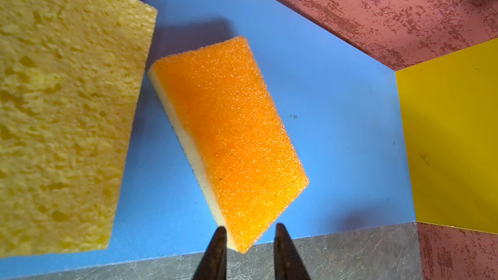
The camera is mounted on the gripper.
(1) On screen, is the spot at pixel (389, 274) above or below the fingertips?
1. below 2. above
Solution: 1
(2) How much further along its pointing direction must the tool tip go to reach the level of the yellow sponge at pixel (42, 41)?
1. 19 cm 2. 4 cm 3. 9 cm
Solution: 2
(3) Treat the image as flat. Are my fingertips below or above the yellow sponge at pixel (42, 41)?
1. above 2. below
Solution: 2
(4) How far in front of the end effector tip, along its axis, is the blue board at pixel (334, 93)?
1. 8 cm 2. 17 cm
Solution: 2
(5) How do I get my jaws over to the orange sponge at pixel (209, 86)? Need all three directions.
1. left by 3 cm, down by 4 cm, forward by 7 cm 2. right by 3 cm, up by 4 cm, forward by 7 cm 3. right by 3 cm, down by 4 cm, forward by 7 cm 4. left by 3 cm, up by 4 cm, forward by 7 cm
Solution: 4
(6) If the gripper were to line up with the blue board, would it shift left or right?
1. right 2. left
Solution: 1
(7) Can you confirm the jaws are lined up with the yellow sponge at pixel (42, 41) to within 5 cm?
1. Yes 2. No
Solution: 2
